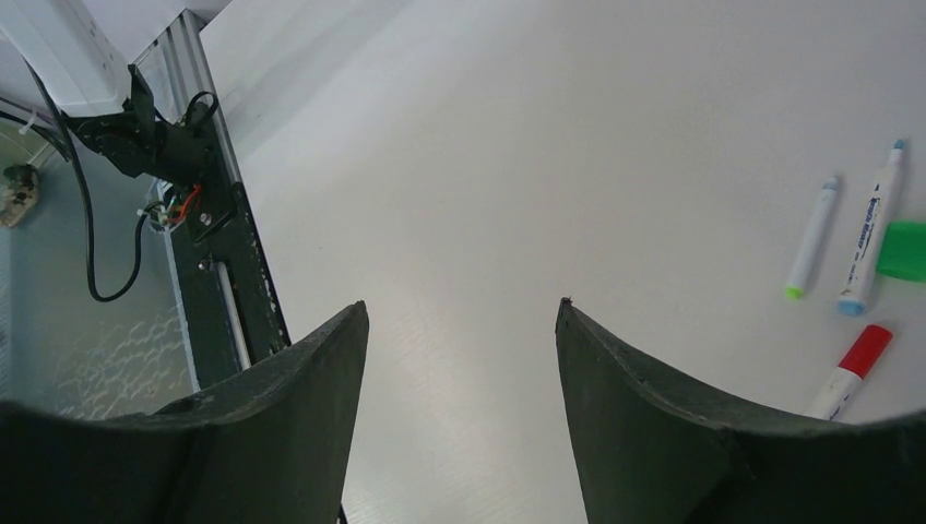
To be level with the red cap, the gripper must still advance 4.0 cm.
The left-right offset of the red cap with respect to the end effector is 22.3 cm to the right.
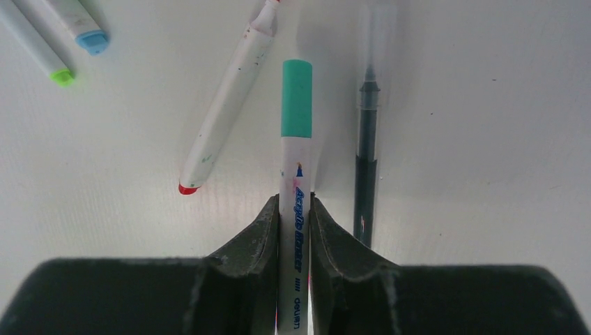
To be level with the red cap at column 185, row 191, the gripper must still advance 1.0 cm.
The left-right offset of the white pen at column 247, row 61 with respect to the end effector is 2.1 cm to the left.
